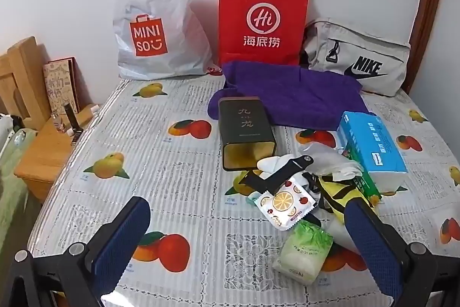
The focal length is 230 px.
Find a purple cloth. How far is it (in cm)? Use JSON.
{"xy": [299, 97], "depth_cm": 54.4}
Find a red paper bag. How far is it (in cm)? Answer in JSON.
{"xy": [261, 8], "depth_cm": 52.4}
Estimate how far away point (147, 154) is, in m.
0.380
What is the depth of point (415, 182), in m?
0.368
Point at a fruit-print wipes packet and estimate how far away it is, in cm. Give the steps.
Pixel: (284, 208)
Opposite edges: (267, 218), (304, 188)
Size in pixels = √((304 - 267)² + (218 - 188)²) = 48 px
Real size ≈ 6.5 cm
Depth = focal length · real size / size in pixels = 230 · 6.5 / 48 = 31.1 cm
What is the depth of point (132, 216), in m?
0.087
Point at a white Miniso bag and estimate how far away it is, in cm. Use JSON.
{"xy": [162, 41], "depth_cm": 47.6}
